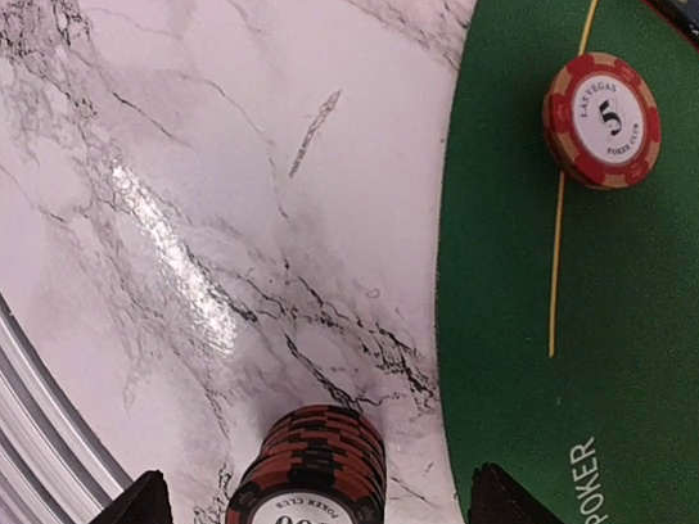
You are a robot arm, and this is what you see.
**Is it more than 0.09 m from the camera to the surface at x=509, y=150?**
Yes.

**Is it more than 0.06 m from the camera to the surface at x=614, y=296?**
Yes.

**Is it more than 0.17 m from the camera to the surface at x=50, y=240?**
No.

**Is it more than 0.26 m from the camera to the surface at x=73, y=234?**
No.

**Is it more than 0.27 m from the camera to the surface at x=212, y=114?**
No.

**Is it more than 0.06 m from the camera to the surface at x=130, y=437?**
Yes.

